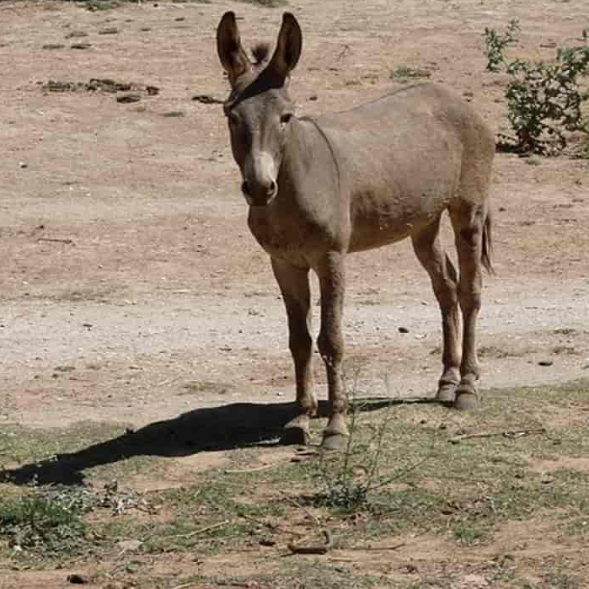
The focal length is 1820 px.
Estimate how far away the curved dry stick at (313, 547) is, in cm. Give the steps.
Edge pixels: (288, 552), (332, 535)
Physical size ≈ 18.0 cm
Size in pixels = sqrt((332 - 288)^2 + (552 - 535)^2) = 47 px
Distance from the camera = focal length * physical size / size in pixels = 1820 * 18.0 / 47 = 697.0 cm
